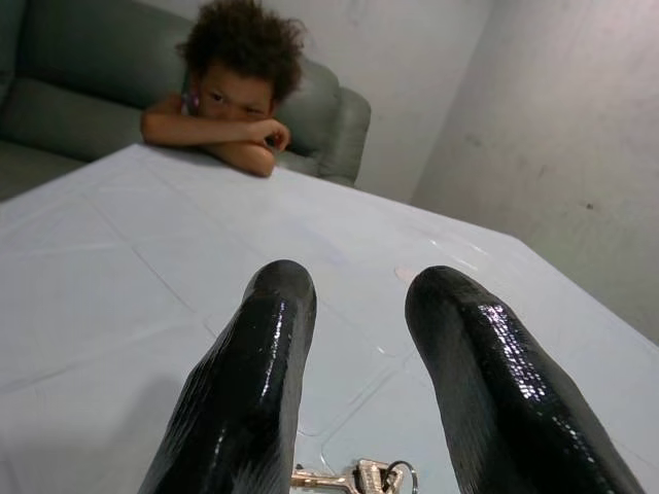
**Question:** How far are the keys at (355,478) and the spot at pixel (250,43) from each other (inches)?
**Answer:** 26.2 inches

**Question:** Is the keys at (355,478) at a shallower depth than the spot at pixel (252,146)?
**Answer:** Yes

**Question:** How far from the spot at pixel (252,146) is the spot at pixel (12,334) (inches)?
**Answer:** 21.4 inches

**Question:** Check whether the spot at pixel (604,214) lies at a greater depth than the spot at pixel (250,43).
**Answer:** Yes

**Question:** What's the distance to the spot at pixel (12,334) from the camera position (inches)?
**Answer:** 8.3 inches

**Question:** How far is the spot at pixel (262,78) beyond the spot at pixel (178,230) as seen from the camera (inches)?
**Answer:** 12.3 inches

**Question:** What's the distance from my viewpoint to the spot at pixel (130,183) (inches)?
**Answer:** 18.3 inches

